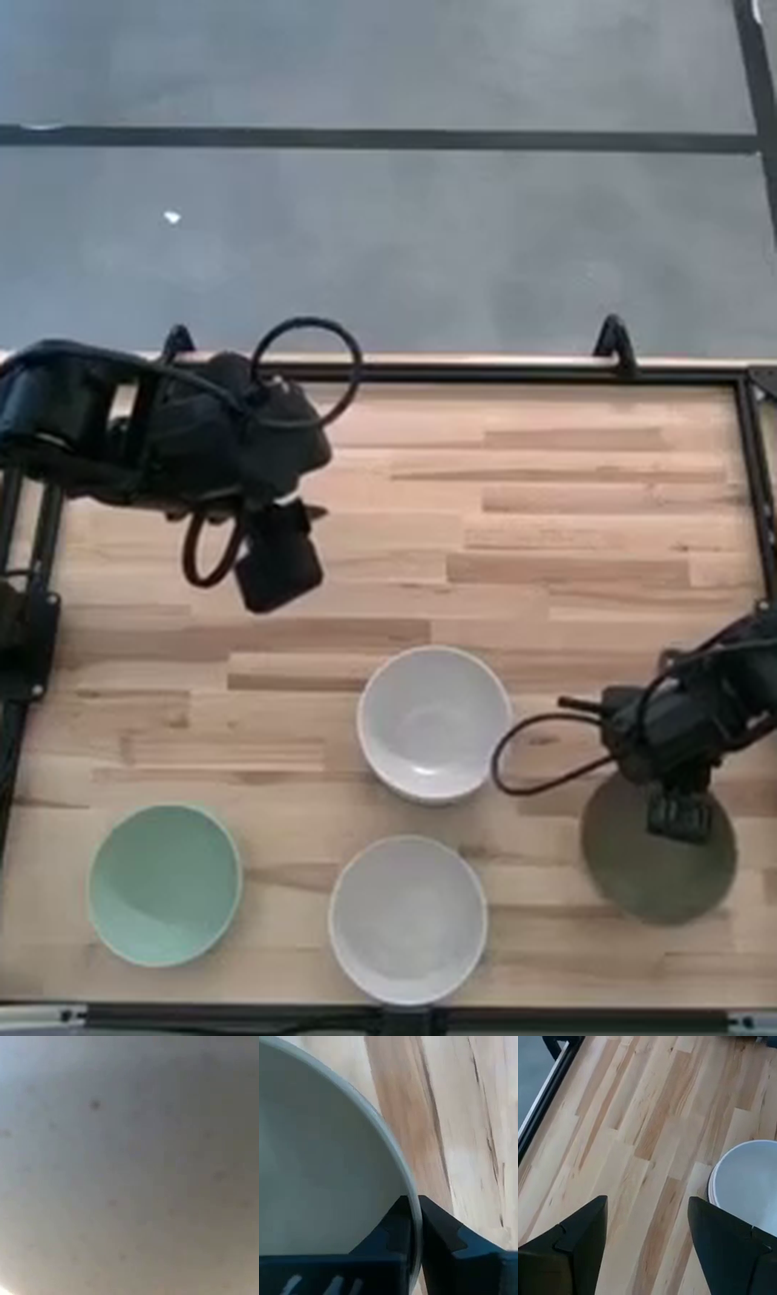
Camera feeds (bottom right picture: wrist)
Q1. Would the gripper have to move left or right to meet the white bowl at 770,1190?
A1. right

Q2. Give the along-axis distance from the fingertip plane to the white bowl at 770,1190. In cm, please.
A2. 26.1cm

